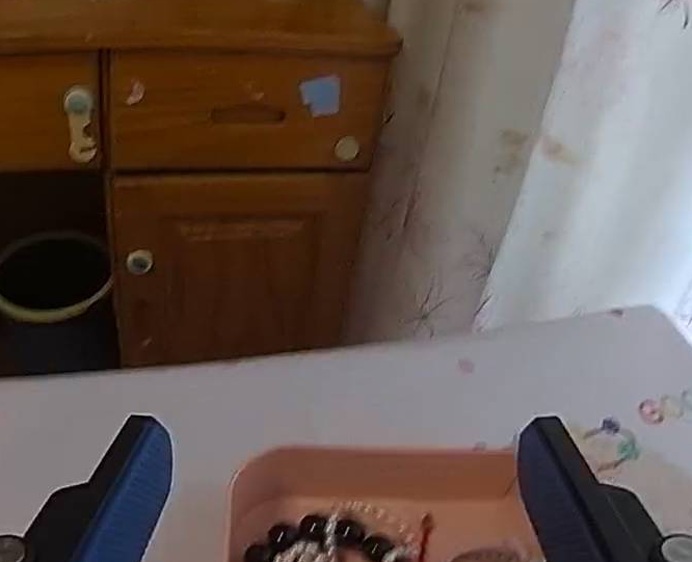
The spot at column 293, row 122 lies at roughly 761 mm from the camera.
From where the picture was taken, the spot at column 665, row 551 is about 74 mm away.
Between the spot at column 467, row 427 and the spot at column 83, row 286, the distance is 916 mm.
